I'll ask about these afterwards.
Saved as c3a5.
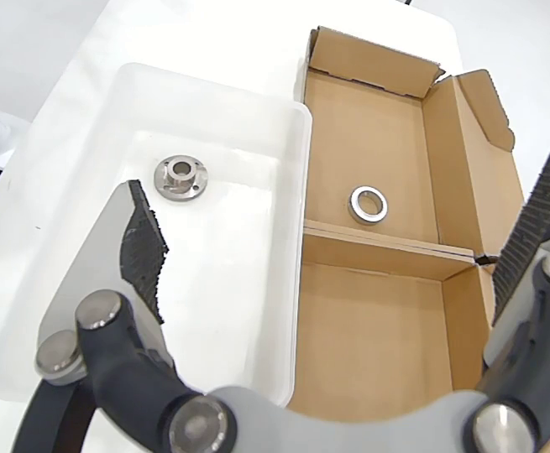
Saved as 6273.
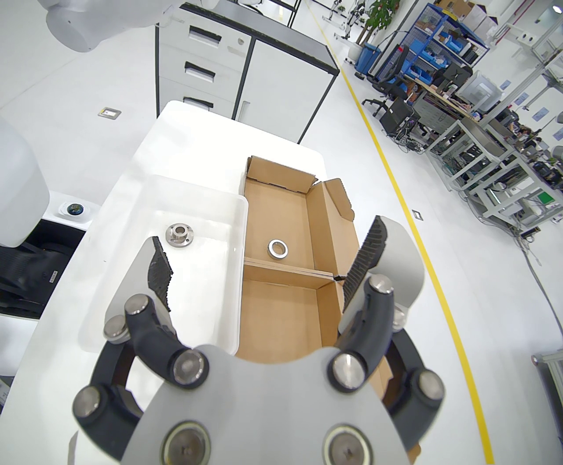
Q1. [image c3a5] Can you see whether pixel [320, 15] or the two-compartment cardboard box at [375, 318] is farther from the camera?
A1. pixel [320, 15]

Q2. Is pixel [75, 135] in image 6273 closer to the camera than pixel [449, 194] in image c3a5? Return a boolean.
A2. False

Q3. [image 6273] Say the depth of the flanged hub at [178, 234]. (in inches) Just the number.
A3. 17.0

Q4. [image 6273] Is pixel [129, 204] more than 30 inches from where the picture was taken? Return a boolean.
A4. False

